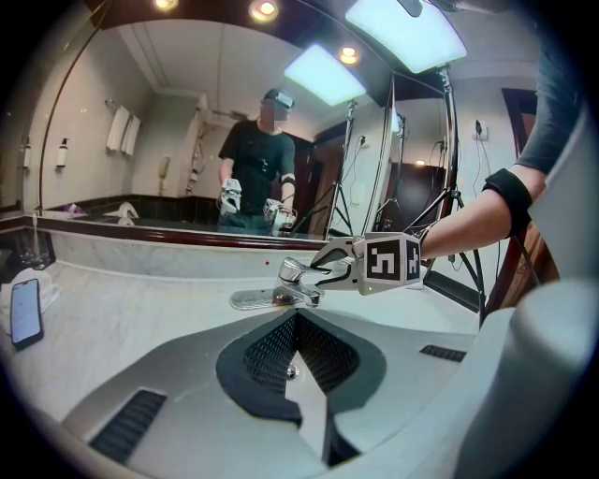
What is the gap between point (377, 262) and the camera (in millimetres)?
174

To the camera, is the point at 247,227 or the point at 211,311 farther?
the point at 247,227

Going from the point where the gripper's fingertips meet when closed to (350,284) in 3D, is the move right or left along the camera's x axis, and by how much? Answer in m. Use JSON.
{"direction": "right", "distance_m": 0.086}

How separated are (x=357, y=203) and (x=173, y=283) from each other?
3.579 feet

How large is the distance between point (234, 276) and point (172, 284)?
0.167 meters

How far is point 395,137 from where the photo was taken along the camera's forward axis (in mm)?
724

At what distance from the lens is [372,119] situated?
32.15 inches

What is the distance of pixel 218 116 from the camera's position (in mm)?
1393

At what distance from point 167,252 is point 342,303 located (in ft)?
1.601

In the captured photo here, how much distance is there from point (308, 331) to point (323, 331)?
0.72 inches

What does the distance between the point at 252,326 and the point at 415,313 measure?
20.75 inches

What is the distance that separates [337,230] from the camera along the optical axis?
1.062 meters

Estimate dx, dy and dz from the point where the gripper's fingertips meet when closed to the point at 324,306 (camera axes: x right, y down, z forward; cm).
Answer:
(6.8, 13.1, 24.4)

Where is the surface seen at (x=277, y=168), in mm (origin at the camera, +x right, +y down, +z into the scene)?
(-137, -512, 975)

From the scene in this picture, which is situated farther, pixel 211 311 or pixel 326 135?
pixel 326 135

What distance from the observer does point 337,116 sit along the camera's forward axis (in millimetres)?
1381

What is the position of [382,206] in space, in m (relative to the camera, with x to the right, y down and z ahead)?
(0.561, -0.208, 0.825)

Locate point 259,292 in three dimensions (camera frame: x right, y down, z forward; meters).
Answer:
(-0.097, 0.145, 0.355)

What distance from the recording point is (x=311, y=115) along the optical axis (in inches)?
57.86

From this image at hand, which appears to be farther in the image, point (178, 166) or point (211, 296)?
point (178, 166)

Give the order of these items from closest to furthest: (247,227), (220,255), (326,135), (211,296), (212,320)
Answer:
(212,320) → (211,296) → (220,255) → (247,227) → (326,135)

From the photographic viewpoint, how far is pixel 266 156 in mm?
902

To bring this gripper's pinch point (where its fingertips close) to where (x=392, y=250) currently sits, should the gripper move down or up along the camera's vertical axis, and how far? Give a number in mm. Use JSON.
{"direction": "up", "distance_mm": 38}

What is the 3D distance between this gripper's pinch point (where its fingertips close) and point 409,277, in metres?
0.137

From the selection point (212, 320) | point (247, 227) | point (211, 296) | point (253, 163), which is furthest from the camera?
point (247, 227)

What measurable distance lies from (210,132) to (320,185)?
1764 mm

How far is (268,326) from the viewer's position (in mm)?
78
